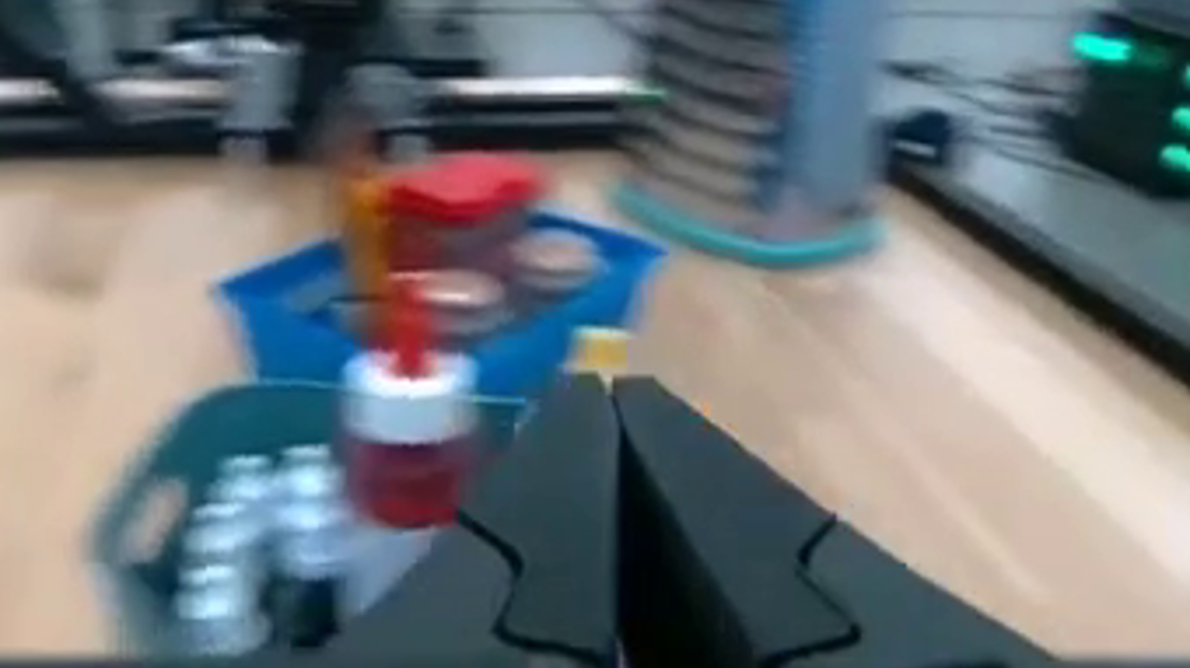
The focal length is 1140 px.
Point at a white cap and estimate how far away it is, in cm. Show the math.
Pixel: (400, 410)
Opposite edges: (344, 396), (470, 396)
Span in pixels = 470 - 344 = 126 px
Physical span ≈ 3.3 cm
Depth = focal length · physical span / span in pixels = 1140 · 3.3 / 126 = 29.9 cm
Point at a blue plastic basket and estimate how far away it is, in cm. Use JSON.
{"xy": [299, 344], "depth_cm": 40.5}
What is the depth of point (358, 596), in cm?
29.5
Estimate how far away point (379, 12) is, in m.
0.732
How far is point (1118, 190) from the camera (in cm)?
345.0
